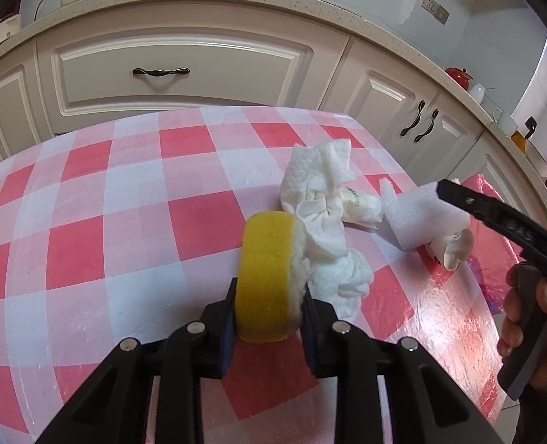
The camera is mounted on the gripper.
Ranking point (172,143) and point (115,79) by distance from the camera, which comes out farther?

point (115,79)

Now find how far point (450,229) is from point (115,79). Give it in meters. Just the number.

0.641

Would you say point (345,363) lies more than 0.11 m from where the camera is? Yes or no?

No.

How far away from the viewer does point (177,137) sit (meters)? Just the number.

0.224

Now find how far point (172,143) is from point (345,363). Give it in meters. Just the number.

0.241

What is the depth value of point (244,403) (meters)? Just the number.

0.102

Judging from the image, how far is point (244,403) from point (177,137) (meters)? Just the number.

0.251

